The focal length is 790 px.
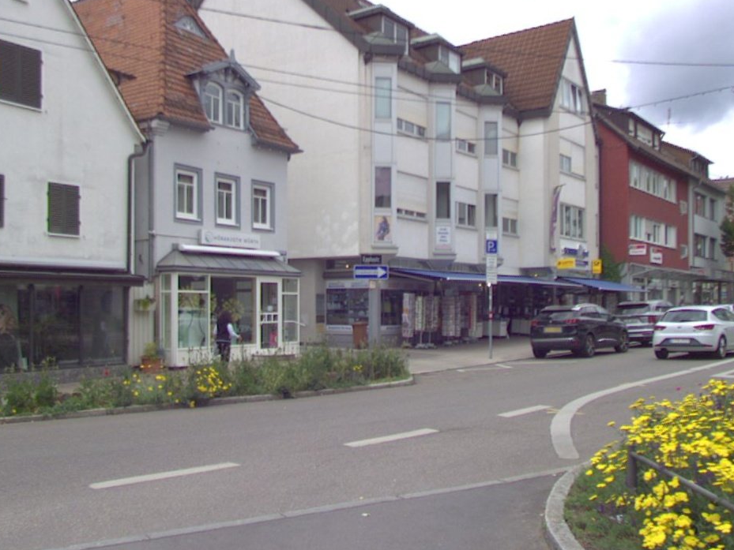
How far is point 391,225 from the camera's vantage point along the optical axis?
27.0 meters

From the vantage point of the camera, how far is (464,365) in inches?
904

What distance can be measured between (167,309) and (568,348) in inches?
470

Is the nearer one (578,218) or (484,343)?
(484,343)

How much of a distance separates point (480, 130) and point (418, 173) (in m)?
5.43

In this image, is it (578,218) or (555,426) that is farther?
(578,218)

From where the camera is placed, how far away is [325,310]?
2859 centimetres

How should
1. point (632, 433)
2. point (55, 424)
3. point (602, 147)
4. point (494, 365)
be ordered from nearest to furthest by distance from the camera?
point (632, 433)
point (55, 424)
point (494, 365)
point (602, 147)

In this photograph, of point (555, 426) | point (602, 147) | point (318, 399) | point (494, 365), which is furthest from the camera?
point (602, 147)

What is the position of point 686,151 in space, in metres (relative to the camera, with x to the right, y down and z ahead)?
(21.74, -8.20, 55.25)

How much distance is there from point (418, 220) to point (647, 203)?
21.1 m

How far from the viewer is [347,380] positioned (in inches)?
644

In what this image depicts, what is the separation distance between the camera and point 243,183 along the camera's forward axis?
23394 millimetres

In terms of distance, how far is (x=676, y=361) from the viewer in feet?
71.1

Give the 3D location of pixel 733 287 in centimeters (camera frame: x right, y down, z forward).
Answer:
(2886, 100, 6403)

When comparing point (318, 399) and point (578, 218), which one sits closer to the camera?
point (318, 399)

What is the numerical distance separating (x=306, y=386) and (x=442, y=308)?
45.5 feet

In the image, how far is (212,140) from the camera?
22.4m

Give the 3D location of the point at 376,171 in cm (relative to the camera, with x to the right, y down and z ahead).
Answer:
(31, -344, 2713)

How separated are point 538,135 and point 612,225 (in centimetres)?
872

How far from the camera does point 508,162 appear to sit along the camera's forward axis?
3701 cm

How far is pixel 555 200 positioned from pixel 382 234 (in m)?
12.3

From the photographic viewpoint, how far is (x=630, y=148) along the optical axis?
42958mm
